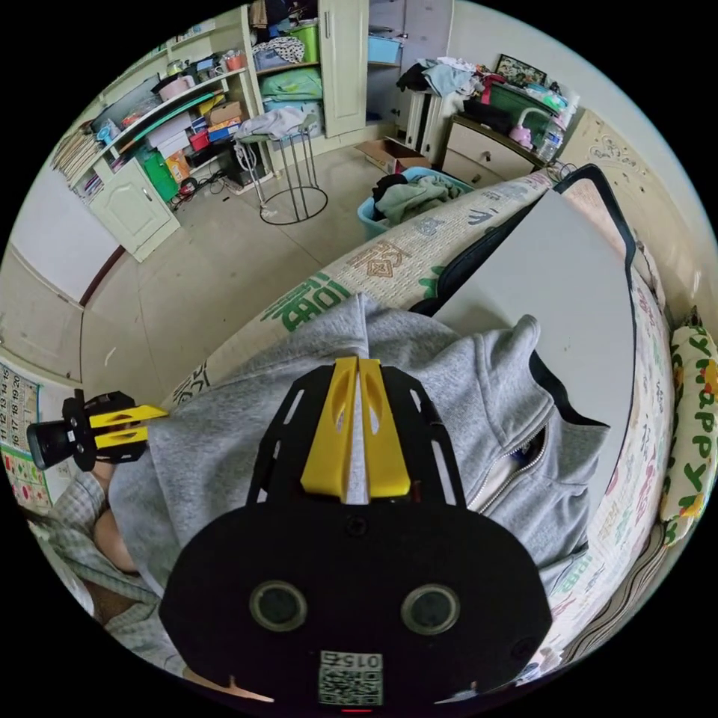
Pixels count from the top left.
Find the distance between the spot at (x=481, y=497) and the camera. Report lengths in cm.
18.6 cm
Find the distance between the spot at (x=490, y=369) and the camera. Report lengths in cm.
18.7 cm
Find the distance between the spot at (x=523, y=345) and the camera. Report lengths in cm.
18.8 cm
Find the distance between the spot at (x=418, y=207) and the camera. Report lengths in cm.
61.6 cm
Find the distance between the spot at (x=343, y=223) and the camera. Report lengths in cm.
100.7 cm
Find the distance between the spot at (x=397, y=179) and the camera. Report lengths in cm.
64.0 cm
